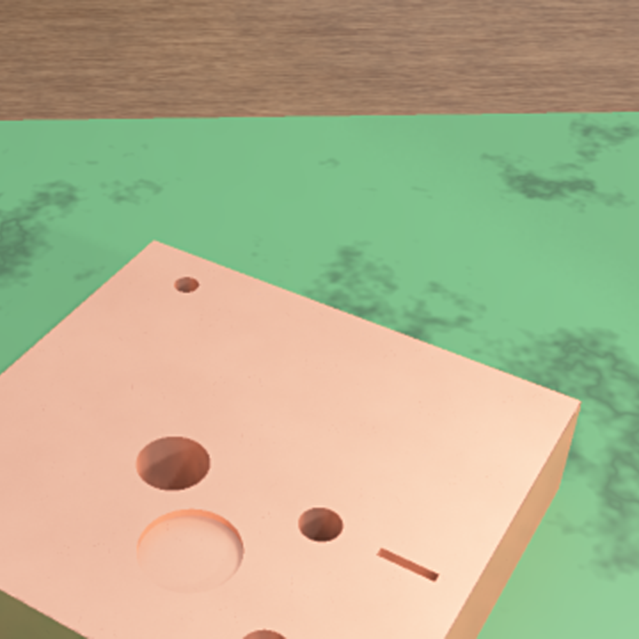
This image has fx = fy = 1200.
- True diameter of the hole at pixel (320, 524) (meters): 0.016
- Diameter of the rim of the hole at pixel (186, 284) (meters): 0.011
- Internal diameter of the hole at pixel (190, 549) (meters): 0.038
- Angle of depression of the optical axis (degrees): 39
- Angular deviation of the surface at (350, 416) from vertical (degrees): 90
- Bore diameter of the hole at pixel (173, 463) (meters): 0.028
